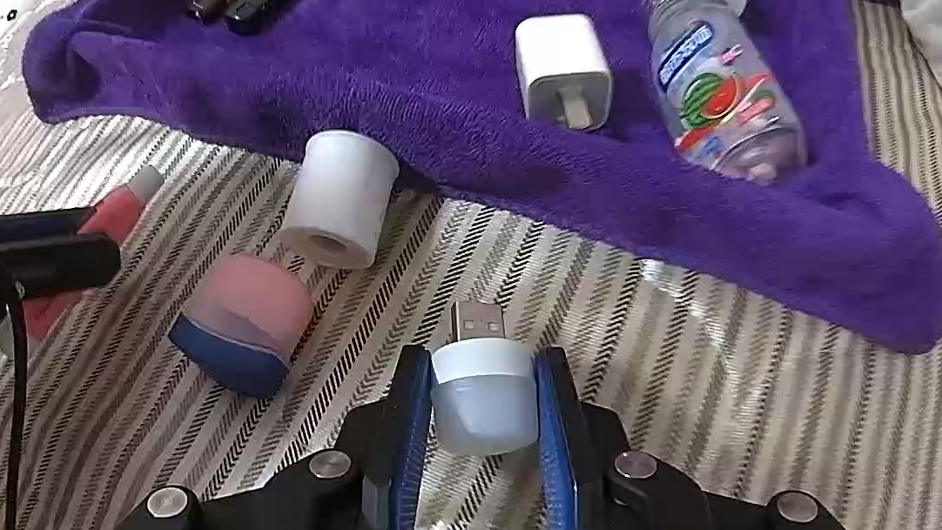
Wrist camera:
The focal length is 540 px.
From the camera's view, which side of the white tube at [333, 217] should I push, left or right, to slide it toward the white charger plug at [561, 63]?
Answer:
left
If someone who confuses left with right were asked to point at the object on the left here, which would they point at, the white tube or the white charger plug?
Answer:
the white charger plug
